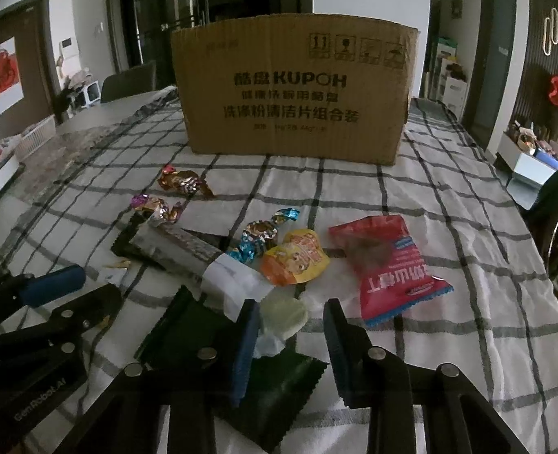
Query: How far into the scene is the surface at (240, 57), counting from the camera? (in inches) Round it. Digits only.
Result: 7
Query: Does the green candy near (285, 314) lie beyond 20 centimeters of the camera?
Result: No
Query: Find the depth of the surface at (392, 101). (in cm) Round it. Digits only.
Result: 19
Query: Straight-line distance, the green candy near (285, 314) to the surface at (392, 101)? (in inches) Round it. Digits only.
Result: 8
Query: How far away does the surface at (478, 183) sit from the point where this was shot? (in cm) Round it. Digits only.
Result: 22
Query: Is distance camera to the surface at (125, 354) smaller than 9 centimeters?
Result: No
